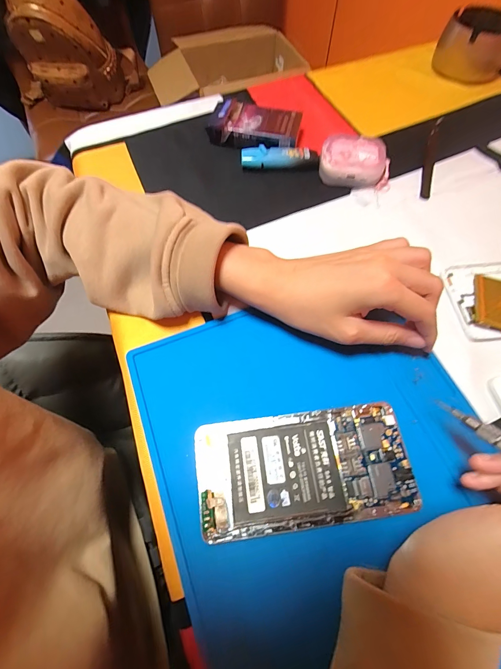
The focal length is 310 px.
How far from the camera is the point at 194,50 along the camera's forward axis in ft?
2.811

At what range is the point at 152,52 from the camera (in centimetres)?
113.9

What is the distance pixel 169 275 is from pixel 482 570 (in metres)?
0.232

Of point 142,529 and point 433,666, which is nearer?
point 433,666

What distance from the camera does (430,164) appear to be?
338 mm

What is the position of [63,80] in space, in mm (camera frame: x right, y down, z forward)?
(-507, -686, 840)

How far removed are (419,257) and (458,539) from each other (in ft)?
0.553

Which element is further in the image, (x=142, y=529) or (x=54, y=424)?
(x=142, y=529)

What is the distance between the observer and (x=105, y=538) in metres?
0.319

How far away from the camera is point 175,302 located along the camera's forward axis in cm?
23.5

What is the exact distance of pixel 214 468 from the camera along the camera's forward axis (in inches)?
8.28

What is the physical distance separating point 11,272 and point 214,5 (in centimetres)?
111.1

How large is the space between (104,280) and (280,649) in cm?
26.3

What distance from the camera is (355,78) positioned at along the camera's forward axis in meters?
0.418

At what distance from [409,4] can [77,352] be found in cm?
151.1

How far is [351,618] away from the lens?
0.153 meters

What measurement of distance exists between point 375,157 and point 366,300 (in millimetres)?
198

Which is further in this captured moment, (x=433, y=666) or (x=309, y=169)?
(x=309, y=169)

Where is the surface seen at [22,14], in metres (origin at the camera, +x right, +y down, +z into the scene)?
(-0.519, -0.728, 0.706)

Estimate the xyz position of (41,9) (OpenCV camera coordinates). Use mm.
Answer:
(-467, -725, 692)

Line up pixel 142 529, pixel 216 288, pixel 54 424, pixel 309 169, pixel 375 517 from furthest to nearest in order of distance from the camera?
1. pixel 142 529
2. pixel 309 169
3. pixel 54 424
4. pixel 216 288
5. pixel 375 517

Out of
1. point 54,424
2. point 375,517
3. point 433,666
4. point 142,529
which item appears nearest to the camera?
point 433,666

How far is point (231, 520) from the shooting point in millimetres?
196
